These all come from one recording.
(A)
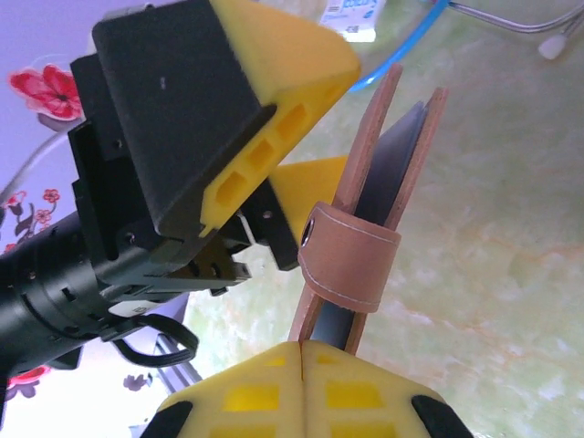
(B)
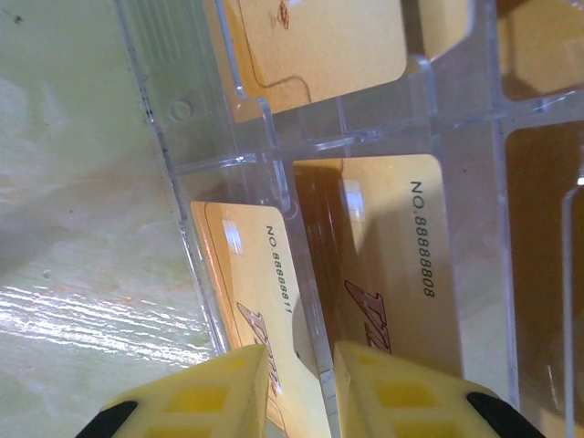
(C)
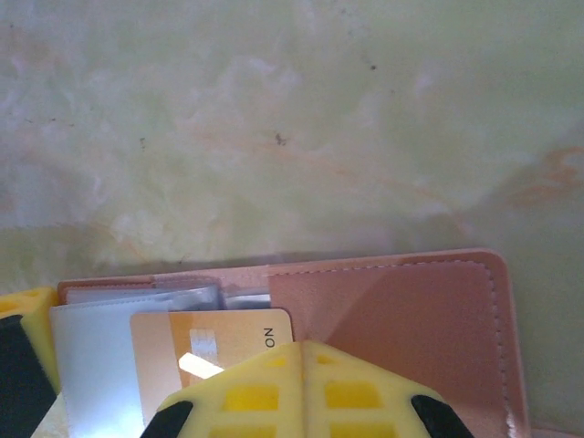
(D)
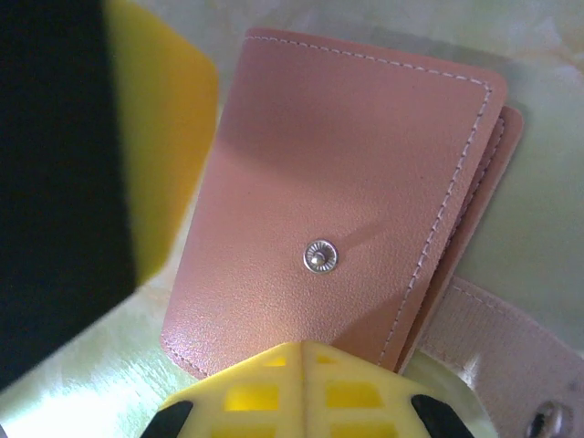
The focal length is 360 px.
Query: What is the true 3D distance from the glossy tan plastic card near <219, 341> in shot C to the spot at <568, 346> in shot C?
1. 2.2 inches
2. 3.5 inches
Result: 2.
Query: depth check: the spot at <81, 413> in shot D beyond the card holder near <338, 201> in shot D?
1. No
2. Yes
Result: 2.
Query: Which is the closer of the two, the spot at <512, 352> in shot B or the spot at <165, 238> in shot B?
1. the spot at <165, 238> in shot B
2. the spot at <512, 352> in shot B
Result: 2.
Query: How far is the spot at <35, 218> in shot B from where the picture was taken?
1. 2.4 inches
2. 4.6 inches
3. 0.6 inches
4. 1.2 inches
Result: 2.
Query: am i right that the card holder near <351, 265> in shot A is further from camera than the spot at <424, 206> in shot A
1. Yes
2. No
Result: 2.
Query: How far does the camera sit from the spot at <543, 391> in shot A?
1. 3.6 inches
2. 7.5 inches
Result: 2.
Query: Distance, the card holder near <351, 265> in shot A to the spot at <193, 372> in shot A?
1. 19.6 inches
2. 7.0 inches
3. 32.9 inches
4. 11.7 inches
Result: 1.
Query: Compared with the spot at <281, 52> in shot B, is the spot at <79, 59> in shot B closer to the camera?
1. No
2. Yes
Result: 1.
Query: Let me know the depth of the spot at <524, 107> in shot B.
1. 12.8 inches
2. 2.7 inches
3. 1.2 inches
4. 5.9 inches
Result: 2.
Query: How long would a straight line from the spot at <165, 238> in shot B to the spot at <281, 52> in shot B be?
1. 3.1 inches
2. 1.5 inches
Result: 1.
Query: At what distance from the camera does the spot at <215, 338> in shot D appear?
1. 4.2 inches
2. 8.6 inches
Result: 1.
